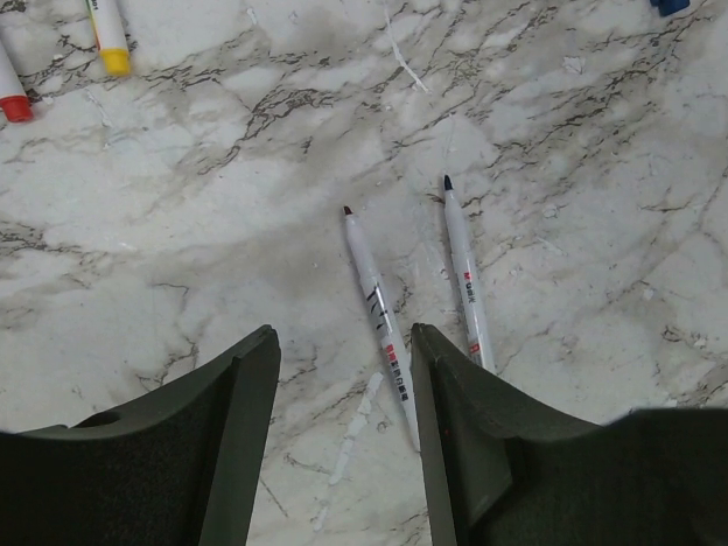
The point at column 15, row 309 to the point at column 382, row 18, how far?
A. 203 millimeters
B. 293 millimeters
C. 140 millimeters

A.

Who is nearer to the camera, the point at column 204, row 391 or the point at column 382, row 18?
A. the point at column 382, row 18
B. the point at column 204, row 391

B.

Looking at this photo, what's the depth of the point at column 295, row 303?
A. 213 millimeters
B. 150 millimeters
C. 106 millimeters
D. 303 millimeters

A.

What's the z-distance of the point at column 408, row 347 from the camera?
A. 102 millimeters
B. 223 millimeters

B.

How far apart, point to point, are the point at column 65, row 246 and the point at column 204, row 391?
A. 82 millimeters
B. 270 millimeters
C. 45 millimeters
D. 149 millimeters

D.

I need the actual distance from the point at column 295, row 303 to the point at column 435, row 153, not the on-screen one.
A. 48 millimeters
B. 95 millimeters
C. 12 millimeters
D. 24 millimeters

B.

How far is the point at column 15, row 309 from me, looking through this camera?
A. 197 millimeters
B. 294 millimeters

A.

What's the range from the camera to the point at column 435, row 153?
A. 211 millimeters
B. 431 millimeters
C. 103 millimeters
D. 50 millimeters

A.

